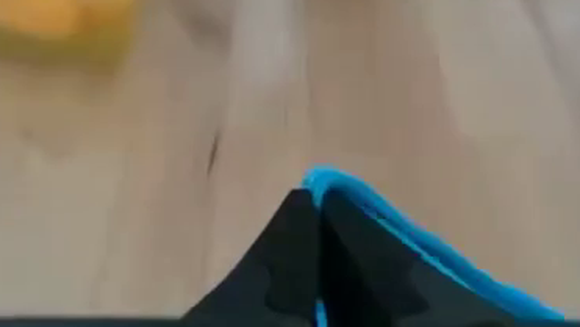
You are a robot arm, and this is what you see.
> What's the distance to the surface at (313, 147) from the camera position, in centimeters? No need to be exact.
That's 27 centimetres.
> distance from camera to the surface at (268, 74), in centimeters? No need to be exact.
30 centimetres.
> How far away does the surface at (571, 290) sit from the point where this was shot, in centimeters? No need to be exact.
About 26 centimetres from the camera.
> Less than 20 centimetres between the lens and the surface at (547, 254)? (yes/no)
No.
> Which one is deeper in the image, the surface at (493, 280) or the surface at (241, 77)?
The surface at (241, 77), I'd say.
